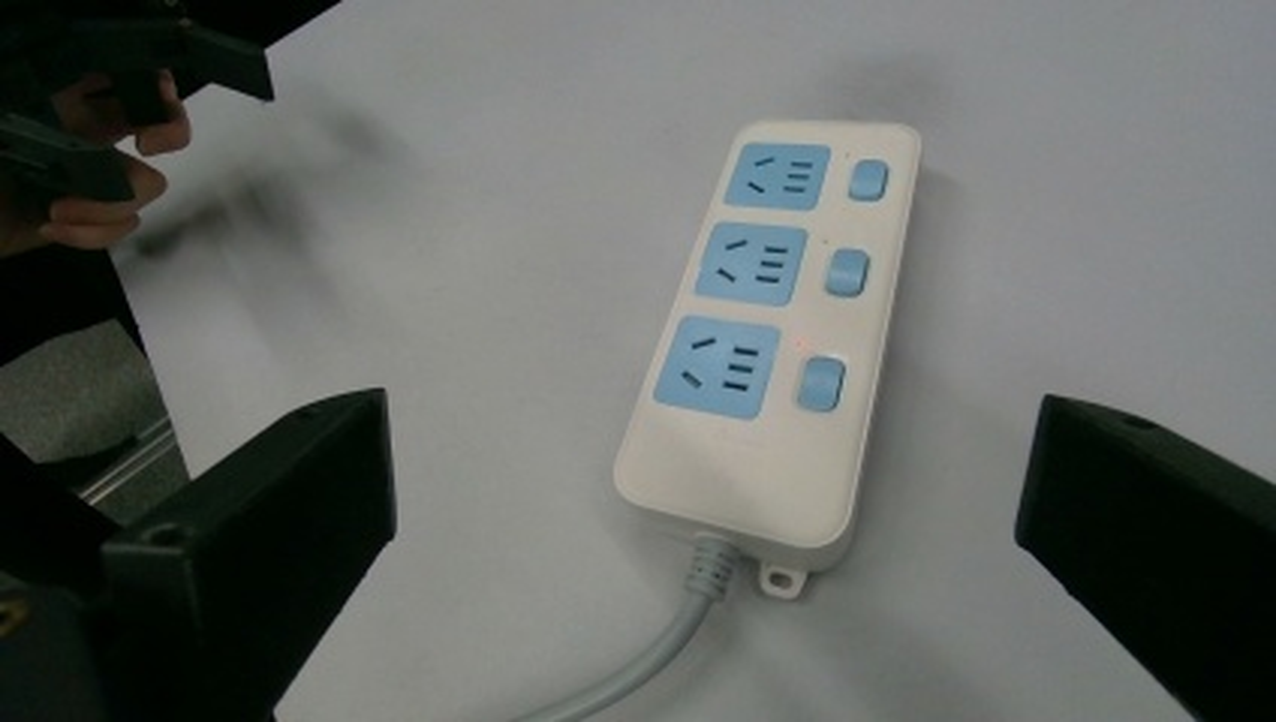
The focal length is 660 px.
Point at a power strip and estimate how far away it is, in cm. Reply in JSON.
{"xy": [747, 440], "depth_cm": 19.3}
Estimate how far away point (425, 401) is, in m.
0.272
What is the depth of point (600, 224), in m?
0.299
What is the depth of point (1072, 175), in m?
0.245
